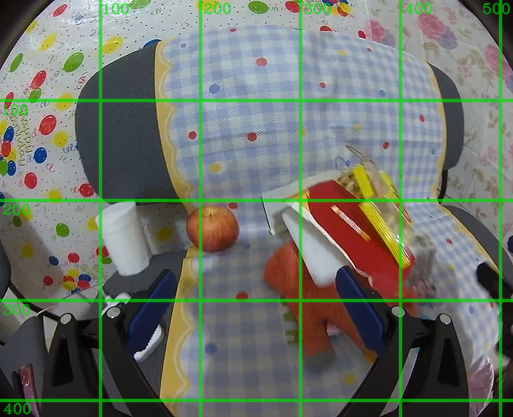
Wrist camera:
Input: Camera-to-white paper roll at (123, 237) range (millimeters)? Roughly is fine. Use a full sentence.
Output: The z-distance from the camera to the white paper roll at (123, 237) is 246 mm.
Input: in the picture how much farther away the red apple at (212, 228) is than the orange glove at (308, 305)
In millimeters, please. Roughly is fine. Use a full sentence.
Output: Seen from the camera, the red apple at (212, 228) lies further off than the orange glove at (308, 305) by about 90 mm.
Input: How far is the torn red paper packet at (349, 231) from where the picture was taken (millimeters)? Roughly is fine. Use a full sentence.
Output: Measured from the camera, the torn red paper packet at (349, 231) is 182 mm away.
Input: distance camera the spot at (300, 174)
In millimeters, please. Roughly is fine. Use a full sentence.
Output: The camera sees the spot at (300, 174) at a depth of 296 mm.
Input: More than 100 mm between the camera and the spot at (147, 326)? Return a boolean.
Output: false
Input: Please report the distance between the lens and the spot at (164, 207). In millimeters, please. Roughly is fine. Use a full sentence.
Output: Seen from the camera, the spot at (164, 207) lies at a depth of 458 mm.
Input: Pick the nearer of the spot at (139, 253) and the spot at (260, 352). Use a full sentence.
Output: Of the spot at (139, 253) and the spot at (260, 352), nearest the camera position is the spot at (260, 352).
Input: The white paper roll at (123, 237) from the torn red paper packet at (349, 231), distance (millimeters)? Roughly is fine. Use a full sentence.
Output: Between the white paper roll at (123, 237) and the torn red paper packet at (349, 231), the distance is 298 mm.
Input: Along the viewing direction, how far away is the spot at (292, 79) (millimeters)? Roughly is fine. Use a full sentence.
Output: The depth of the spot at (292, 79) is 226 mm.
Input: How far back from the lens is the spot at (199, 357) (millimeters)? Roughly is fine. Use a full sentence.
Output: Along the camera's viewing axis, the spot at (199, 357) is 170 mm out.
